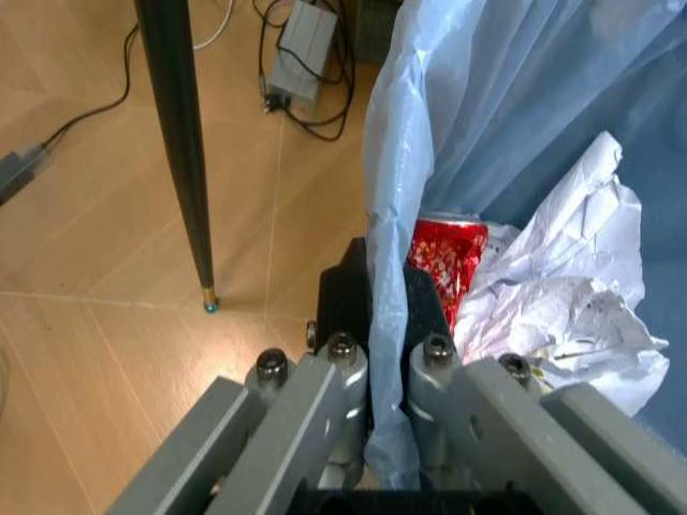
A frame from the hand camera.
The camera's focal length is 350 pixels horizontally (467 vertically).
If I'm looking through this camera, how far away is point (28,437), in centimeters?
roughly 66.4 centimeters
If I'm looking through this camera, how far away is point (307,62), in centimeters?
roughly 94.5 centimeters
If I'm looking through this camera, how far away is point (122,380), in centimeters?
roughly 71.3 centimeters
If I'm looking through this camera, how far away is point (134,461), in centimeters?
roughly 67.6 centimeters
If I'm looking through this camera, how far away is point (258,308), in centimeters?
roughly 79.5 centimeters
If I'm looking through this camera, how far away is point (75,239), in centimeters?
roughly 78.1 centimeters
